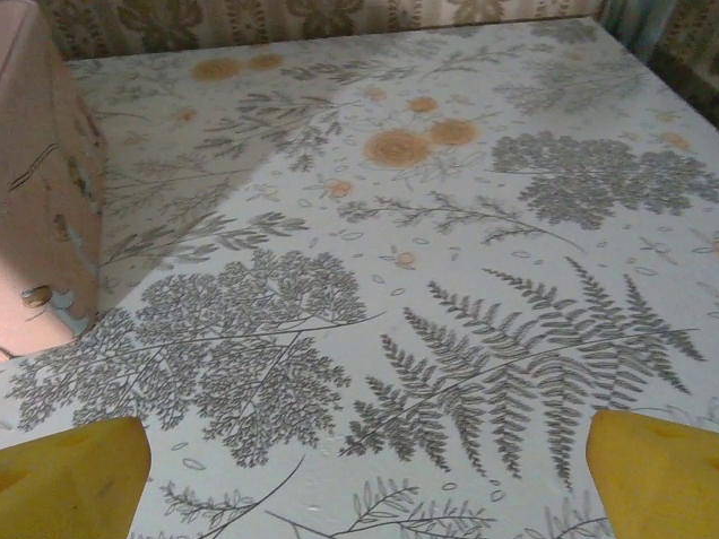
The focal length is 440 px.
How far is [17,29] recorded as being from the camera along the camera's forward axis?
8.35 inches

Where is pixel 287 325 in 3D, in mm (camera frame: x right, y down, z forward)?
(-33, 26, 204)

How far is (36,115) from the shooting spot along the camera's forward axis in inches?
7.84

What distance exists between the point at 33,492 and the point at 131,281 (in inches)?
6.82

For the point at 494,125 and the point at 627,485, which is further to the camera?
the point at 494,125

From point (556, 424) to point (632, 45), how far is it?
0.407 metres

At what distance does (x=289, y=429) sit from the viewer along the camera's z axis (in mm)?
173

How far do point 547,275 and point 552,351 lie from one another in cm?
4.3

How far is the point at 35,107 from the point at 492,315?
22.9 cm

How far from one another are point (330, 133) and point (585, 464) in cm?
23.8

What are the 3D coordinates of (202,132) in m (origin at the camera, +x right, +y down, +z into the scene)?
(-0.108, -0.094, 0.304)

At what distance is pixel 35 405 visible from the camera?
18.3 centimetres

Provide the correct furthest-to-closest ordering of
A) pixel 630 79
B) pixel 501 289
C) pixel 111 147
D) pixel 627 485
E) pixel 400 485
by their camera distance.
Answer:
pixel 630 79
pixel 111 147
pixel 501 289
pixel 400 485
pixel 627 485

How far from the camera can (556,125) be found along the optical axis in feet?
0.976

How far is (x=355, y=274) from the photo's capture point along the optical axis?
22.1cm

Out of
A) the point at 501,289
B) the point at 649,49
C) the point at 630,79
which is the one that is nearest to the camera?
the point at 501,289

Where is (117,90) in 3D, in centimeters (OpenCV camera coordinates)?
(-19.1, -14.0, 34.5)

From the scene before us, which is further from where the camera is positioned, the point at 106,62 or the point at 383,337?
the point at 106,62

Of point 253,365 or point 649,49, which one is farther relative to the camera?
point 649,49

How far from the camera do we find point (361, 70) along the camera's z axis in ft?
1.158

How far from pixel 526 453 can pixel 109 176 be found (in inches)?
10.96

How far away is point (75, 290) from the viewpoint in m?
0.195

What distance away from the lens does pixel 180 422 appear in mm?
176
